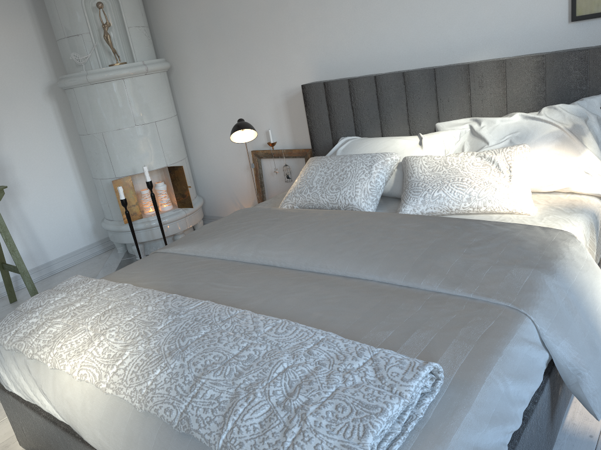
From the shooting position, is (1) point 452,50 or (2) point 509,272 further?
(1) point 452,50

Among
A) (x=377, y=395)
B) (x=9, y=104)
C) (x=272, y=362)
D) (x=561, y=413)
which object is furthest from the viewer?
(x=9, y=104)

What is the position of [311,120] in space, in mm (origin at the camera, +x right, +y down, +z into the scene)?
(65, -683, 3109)

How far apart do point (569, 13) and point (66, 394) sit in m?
2.43

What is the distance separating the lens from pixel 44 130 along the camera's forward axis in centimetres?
377

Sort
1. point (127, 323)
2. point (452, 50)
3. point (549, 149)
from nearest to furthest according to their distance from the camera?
1. point (127, 323)
2. point (549, 149)
3. point (452, 50)

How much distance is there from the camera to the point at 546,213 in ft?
6.28

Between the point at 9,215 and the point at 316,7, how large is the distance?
2504 millimetres

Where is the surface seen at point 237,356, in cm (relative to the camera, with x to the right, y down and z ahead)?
(-14, 28, 120)

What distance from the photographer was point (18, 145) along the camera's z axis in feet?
11.9

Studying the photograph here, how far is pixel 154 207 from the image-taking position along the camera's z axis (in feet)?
11.3

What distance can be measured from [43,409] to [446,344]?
3.94ft

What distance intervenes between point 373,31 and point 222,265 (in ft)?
5.48

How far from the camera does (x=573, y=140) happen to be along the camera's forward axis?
81.3 inches

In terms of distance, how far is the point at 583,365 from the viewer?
1.32m

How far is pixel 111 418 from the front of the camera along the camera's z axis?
4.15 feet

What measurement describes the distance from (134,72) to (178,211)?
0.99m

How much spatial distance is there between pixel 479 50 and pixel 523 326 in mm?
1711

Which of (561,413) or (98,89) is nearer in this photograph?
(561,413)

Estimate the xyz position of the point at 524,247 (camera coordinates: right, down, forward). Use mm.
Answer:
(694, 40, 1614)

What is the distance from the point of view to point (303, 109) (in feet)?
10.9

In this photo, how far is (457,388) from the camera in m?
1.09

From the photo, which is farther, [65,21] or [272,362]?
[65,21]
